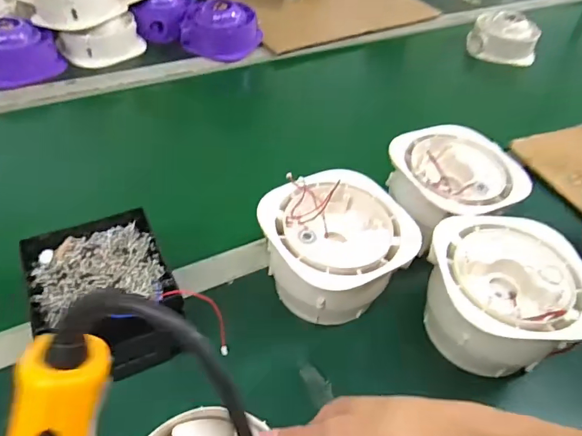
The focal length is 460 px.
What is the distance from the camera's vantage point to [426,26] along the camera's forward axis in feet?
3.419

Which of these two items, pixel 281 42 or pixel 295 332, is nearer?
pixel 295 332

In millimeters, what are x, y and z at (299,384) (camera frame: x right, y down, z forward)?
(8, 155, 426)

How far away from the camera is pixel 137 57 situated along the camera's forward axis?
861mm

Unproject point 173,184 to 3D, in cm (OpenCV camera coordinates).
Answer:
(-28.8, -8.1, 112.4)

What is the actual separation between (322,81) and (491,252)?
0.729 metres

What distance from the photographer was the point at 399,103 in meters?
1.033

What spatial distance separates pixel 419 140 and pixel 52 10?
633 mm

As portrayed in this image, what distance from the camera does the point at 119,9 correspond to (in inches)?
31.94

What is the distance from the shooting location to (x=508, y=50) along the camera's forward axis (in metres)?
0.980

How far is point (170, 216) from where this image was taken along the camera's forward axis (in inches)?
44.52

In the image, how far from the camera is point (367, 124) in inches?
42.03

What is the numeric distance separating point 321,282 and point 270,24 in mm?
856

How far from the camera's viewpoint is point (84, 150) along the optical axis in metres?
0.995

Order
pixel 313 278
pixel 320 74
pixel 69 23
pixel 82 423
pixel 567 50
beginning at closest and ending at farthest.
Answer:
pixel 82 423 → pixel 313 278 → pixel 69 23 → pixel 320 74 → pixel 567 50

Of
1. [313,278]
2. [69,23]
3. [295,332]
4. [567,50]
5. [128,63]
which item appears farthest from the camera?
[567,50]

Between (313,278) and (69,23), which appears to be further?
(69,23)

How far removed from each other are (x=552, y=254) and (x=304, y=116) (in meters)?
0.752

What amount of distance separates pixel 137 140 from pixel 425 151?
2.393 feet

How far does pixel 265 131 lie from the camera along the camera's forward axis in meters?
1.123

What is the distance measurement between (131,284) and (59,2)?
567 millimetres

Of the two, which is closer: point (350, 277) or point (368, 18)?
point (350, 277)

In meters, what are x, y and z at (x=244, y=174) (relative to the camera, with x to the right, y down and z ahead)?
(-0.117, -0.109, 1.157)
